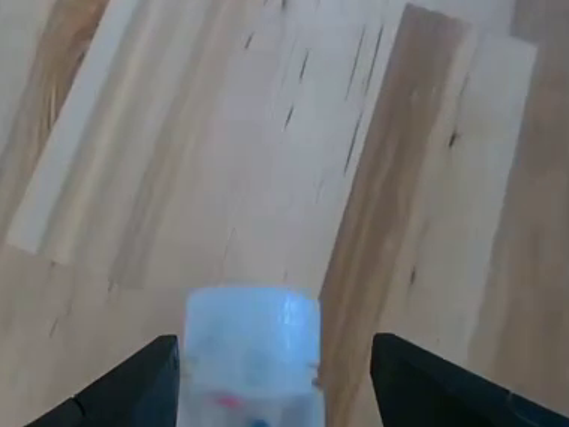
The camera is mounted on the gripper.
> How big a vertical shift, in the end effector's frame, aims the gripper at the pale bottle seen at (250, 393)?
Down: 0.3 inches
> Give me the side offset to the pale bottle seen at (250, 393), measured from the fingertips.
Left: 0.3 inches
